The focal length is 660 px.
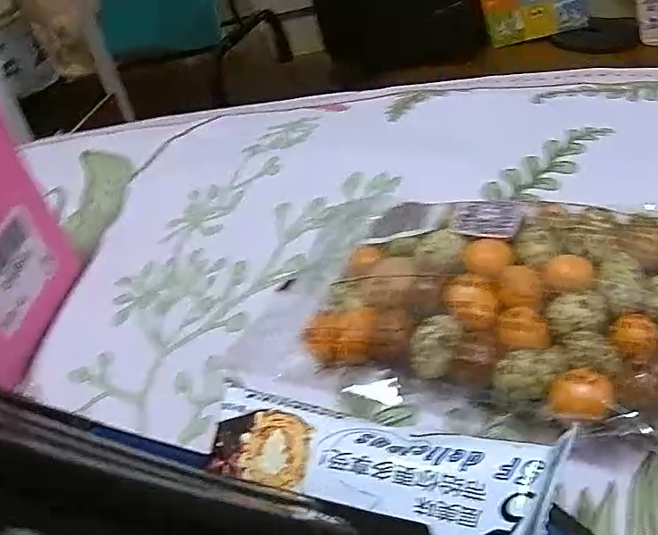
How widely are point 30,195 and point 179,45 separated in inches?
52.61

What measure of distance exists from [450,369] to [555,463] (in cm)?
6.7

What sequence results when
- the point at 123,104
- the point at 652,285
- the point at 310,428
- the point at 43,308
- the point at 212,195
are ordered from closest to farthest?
the point at 310,428
the point at 652,285
the point at 43,308
the point at 212,195
the point at 123,104

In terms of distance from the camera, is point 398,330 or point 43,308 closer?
point 398,330

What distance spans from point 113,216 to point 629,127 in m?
0.281

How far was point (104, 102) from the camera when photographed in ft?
4.417

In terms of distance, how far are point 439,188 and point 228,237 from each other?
0.101m

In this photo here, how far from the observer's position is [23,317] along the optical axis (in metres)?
0.287

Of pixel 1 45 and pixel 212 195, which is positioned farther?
pixel 1 45

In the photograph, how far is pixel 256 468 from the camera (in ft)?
0.493

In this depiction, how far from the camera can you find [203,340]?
0.261 meters

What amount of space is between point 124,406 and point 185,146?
0.221m

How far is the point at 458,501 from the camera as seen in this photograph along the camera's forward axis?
5.11 inches

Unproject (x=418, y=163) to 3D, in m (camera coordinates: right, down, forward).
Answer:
(0.042, -0.051, 0.319)

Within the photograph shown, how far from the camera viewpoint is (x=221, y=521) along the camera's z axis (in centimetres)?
6.1

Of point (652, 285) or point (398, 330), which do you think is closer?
point (652, 285)

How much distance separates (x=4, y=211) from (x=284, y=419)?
0.193 m

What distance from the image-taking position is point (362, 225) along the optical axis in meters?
0.289

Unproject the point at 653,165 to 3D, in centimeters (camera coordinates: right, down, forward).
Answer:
(14.3, -5.0, 27.1)

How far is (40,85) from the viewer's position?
166.2 cm

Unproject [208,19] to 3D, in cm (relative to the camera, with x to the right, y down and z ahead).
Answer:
(-29.8, -61.8, 155.0)

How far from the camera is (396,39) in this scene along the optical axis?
4.898 feet

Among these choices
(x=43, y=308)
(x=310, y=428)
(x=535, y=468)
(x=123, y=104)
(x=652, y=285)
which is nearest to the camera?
(x=535, y=468)
